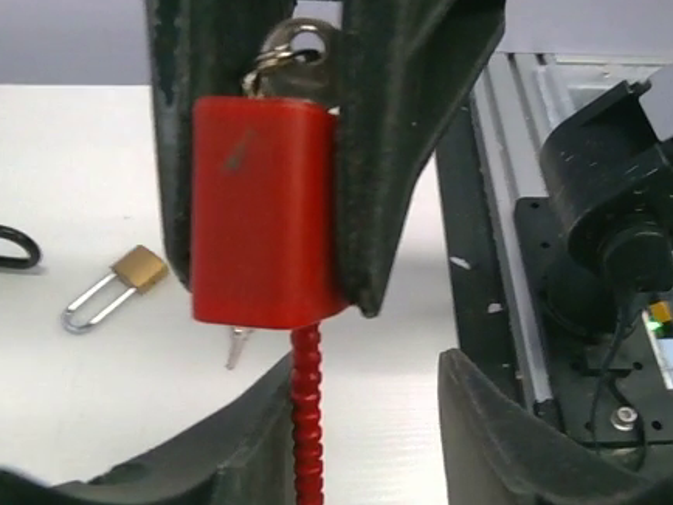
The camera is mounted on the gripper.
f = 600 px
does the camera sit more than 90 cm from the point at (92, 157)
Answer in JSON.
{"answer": false}
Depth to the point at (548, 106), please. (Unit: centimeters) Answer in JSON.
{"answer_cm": 54.8}
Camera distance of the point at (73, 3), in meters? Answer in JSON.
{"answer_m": 0.582}
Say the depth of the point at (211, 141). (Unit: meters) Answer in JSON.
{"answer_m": 0.081}
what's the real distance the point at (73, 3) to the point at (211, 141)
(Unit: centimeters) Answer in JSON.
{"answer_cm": 58.8}
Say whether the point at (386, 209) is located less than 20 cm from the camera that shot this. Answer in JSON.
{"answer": true}
